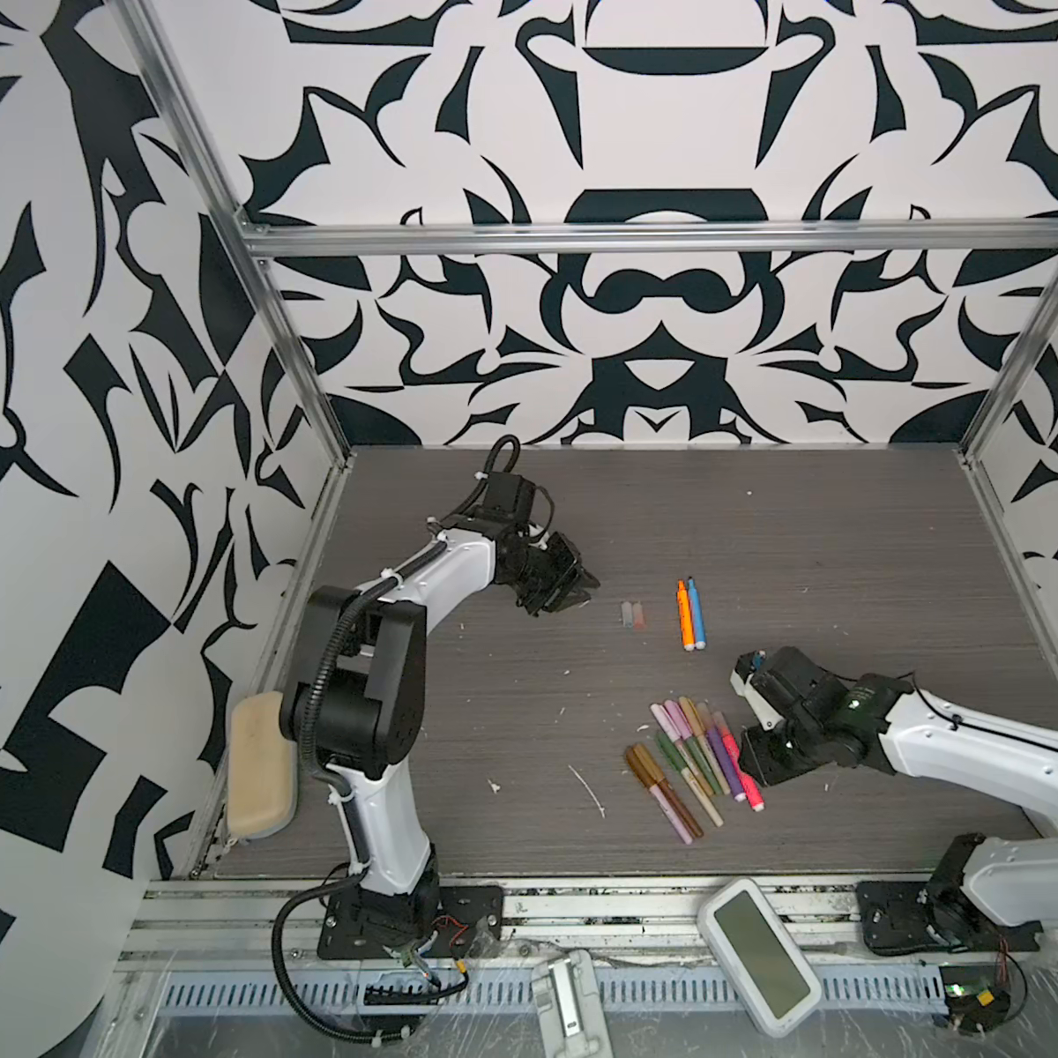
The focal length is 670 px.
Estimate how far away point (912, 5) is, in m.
0.759
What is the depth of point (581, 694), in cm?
93.1
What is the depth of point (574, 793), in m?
0.852
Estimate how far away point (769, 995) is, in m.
0.670
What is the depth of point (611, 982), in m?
0.718
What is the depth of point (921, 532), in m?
1.137
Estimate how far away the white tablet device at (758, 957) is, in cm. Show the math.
Physical size ≈ 8.0 cm
Edges: (726, 979), (791, 935)
Apparent size = sqrt((791 - 726)^2 + (979 - 935)^2) = 78 px
Distance from the camera = focal length * physical size / apparent size = 670 * 8.0 / 78 = 68.7 cm
